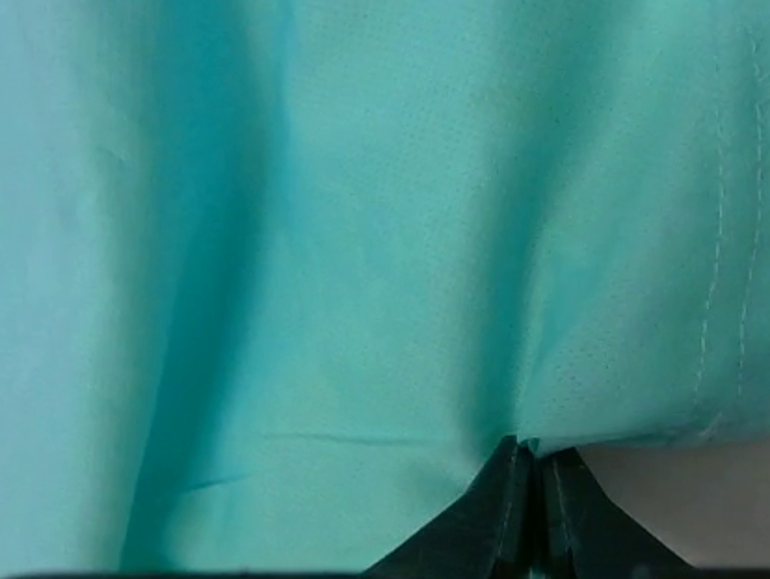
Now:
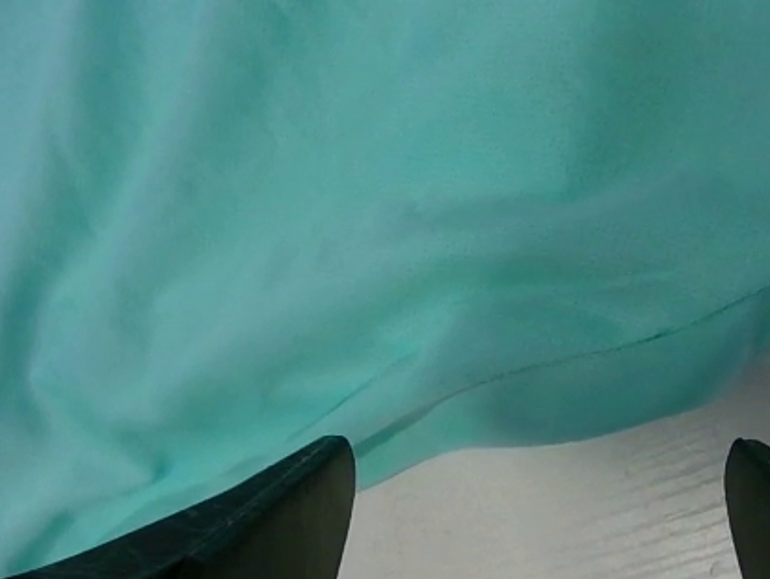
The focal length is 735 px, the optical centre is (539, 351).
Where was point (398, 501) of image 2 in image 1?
out of view
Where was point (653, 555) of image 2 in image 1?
out of view
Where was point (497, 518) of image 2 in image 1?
out of view
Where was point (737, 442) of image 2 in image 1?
on the gripper
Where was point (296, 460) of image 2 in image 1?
on the gripper
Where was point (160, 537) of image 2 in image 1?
on the gripper
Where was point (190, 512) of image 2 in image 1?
on the gripper
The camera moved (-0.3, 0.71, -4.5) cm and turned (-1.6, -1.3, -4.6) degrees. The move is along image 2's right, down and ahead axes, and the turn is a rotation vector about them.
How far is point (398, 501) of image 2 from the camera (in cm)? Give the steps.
In image 1: out of view, so can't triangulate
Depth by eye ≈ 22.8 cm
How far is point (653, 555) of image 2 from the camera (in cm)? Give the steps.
In image 1: out of view, so can't triangulate
Depth by eye ≈ 19.2 cm
